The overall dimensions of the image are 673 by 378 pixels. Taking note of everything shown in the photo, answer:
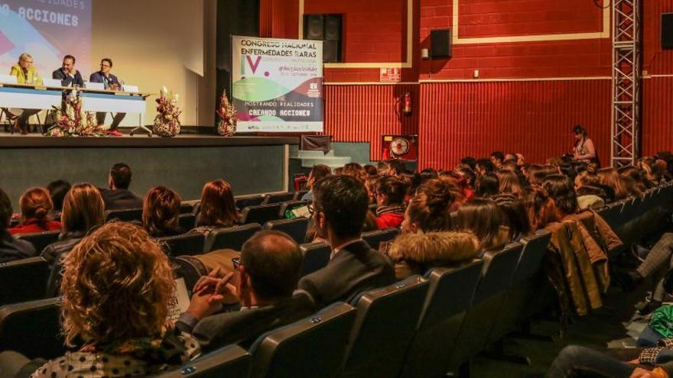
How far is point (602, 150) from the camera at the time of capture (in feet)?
40.8

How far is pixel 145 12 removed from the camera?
12.9 meters

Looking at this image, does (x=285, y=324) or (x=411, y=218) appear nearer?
(x=285, y=324)

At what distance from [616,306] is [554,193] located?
54.3 inches

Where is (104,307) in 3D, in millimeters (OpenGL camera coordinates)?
(-498, -254, -1621)

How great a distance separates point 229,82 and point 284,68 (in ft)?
3.91

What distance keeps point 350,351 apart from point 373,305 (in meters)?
0.15

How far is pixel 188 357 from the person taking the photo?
1758mm

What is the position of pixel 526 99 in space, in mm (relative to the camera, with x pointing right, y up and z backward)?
(3276, 1542, -13016)

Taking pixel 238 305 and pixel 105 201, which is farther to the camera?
pixel 105 201

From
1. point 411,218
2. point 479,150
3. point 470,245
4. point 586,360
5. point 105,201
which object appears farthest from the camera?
point 479,150

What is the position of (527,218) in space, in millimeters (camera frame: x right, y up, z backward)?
(1010, -154, -3996)

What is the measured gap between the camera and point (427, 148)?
45.0 ft

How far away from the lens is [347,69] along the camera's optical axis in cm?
1446

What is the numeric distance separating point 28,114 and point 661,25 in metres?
9.44

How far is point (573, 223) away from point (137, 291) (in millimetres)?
3168

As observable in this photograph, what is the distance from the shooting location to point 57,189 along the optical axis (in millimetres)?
5344

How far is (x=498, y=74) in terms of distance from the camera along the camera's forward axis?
1316 centimetres

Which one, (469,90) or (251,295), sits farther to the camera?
(469,90)

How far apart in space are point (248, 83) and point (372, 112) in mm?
3097

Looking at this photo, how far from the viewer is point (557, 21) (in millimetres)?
12711

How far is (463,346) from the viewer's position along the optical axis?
331 centimetres

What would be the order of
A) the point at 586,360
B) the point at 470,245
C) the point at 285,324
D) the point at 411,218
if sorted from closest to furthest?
1. the point at 285,324
2. the point at 586,360
3. the point at 470,245
4. the point at 411,218
